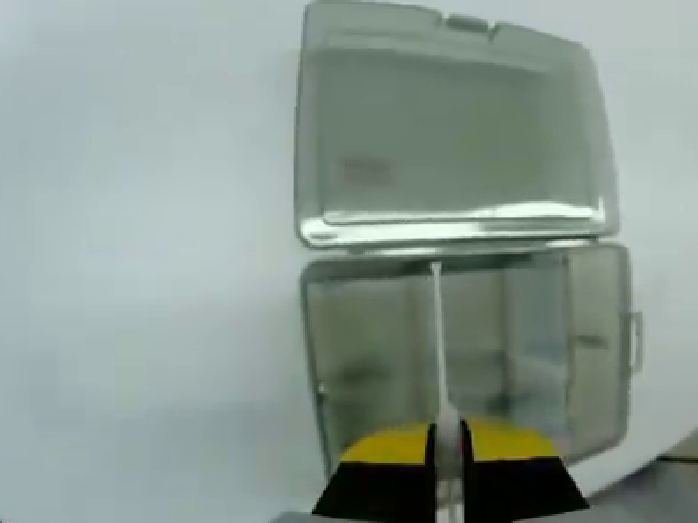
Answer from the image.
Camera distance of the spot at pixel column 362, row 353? Measured from the camera, the spot at pixel column 362, row 353 is 18.5 cm away.
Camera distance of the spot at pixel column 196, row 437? Measured from the camera, the spot at pixel column 196, row 437 is 17.5 cm away.
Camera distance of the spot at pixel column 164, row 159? Measured from the camera, the spot at pixel column 164, row 159 is 17.6 cm away.
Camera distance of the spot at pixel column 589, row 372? Measured from the camera, the spot at pixel column 589, row 372 is 18.0 cm away.
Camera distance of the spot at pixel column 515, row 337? Measured from the camera, the spot at pixel column 515, row 337 is 19.5 cm away.
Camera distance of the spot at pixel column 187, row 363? Measured from the camera, the spot at pixel column 187, row 363 is 17.6 cm away.
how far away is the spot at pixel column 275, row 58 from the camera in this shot The camera sees the spot at pixel column 275, row 58 at a depth of 18.3 cm.
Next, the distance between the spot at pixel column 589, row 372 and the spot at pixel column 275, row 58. As the crow flies, the spot at pixel column 589, row 372 to the spot at pixel column 275, row 58 is 25.4 cm.
